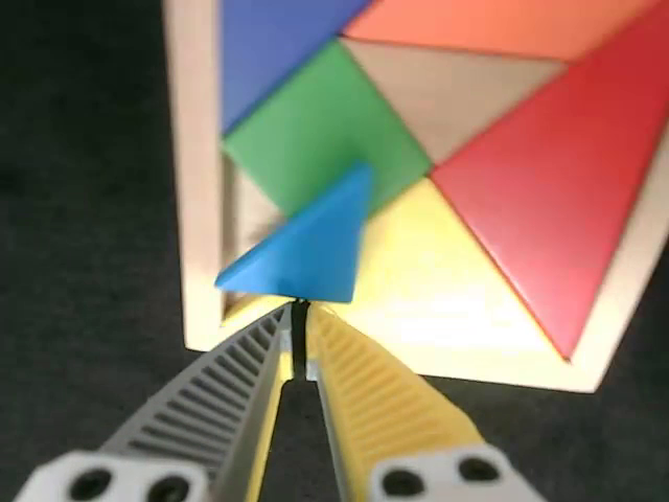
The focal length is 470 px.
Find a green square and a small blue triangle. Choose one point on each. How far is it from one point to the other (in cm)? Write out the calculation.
Green square: pixel (325, 130), depth ≈ 11.1 cm
Small blue triangle: pixel (308, 246), depth ≈ 11.4 cm
Gap across the image ≈ 2.7 cm
Depth gap = 11.4 - 11.1 = 0.3 cm
Distance = √(gap across the image² + depth gap²) = √(2.7² + 0.3²) = 2.7 cm
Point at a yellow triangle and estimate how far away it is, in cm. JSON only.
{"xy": [418, 272], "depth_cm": 12.7}
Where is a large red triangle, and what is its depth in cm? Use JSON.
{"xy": [554, 178], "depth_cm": 11.4}
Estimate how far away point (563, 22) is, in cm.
9.9
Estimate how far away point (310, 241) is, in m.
0.11
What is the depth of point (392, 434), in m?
0.08
